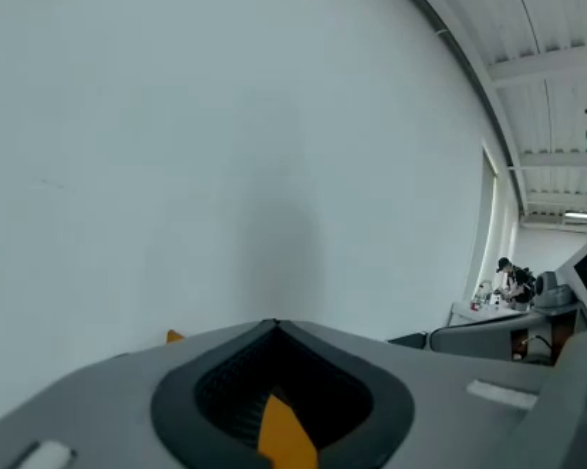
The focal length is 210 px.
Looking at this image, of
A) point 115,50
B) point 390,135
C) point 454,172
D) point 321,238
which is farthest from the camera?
point 454,172

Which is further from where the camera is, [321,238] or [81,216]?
[321,238]

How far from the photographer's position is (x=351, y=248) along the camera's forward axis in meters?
0.74

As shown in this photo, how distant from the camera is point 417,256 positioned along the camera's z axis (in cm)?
99.0

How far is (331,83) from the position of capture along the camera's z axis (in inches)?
24.18

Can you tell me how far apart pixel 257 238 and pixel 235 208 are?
0.325 feet

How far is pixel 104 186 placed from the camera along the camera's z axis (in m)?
0.35

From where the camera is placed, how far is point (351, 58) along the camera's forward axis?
0.65m

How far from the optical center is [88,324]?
1.170ft

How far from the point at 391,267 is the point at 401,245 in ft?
0.37

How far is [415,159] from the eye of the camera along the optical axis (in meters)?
0.90

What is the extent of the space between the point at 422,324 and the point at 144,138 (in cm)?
154.2

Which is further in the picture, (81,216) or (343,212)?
(343,212)

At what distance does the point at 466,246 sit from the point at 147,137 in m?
1.97

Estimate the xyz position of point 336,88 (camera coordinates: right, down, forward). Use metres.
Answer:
(0.150, -0.486, 0.626)

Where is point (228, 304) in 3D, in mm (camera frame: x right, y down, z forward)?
(-168, 186, 534)

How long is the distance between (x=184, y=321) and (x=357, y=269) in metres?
0.58

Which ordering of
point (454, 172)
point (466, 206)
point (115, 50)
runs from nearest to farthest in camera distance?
point (115, 50)
point (454, 172)
point (466, 206)

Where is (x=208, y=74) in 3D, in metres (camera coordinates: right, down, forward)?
(-0.207, -0.394, 0.424)

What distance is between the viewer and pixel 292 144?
570 mm

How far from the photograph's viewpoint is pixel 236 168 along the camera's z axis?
501 mm

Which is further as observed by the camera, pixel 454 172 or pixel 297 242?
pixel 454 172

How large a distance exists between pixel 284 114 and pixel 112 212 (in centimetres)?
49.9
